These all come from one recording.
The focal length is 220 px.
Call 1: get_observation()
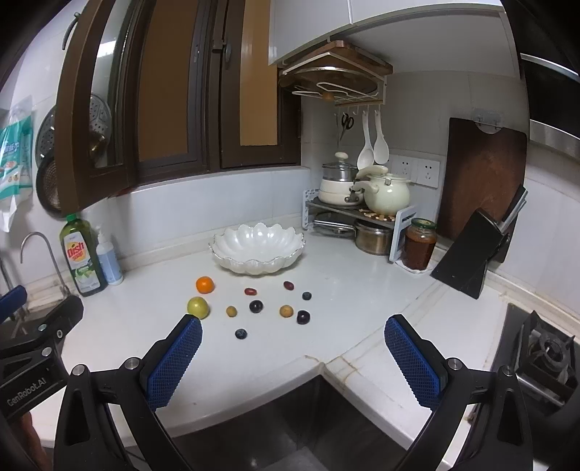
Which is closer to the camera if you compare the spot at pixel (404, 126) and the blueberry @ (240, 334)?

the blueberry @ (240, 334)

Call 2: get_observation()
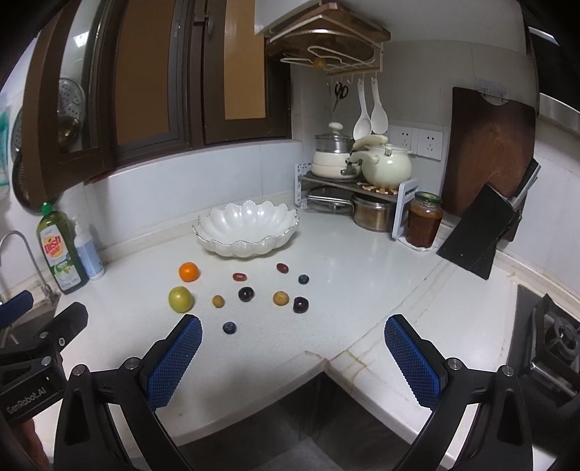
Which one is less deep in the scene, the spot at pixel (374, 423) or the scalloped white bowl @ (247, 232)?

the spot at pixel (374, 423)

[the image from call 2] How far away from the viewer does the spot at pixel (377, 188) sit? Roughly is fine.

613mm

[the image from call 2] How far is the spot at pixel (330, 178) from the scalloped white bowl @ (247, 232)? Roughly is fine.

314mm

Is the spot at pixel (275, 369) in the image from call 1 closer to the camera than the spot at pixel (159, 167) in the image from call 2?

yes

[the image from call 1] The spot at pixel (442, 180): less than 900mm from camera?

yes

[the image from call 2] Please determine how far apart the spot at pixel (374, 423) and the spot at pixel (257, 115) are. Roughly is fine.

946mm

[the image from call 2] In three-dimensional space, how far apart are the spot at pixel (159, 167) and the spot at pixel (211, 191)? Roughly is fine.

195mm

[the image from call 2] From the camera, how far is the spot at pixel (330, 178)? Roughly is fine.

693mm

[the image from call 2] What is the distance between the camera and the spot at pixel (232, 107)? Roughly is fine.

653mm

